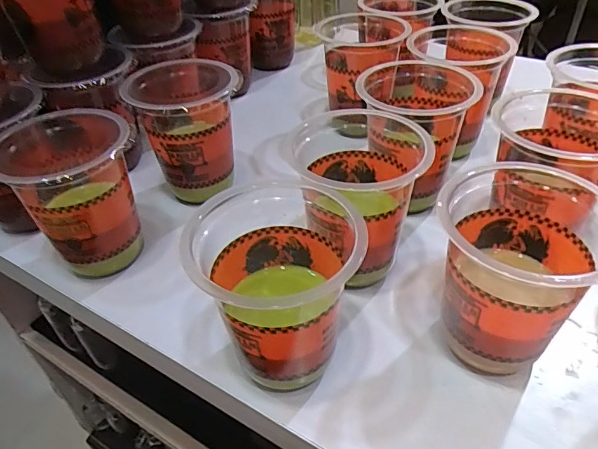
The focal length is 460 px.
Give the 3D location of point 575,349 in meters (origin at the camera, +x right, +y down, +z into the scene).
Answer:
(0.171, 0.077, 0.287)

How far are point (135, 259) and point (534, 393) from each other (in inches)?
11.55

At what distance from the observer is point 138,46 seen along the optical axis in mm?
444

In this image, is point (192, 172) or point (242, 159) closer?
point (192, 172)

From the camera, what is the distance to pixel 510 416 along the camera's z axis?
10.25 inches

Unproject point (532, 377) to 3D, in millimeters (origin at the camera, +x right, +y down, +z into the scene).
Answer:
(140, 92, 278)

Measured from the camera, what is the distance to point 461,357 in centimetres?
29.0

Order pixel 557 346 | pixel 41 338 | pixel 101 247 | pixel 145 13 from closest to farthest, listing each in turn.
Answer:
1. pixel 557 346
2. pixel 101 247
3. pixel 145 13
4. pixel 41 338

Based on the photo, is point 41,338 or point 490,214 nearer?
point 490,214

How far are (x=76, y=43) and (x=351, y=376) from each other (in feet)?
1.137

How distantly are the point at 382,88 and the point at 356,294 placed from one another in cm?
22.6

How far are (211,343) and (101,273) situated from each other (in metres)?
0.108

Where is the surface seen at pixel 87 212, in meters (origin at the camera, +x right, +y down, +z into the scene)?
(-0.142, -0.008, 0.311)

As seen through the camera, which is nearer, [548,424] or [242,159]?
[548,424]

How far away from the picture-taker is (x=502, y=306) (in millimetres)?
229

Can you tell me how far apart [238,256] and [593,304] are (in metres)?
0.240

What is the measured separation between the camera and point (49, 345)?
83.2cm

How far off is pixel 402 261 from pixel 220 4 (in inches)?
14.07

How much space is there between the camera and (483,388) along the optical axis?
0.900 ft

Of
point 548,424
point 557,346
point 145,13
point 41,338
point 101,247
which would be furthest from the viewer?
point 41,338

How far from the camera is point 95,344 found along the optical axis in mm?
708

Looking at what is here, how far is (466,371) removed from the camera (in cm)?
28.3

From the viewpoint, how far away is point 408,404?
0.268 metres
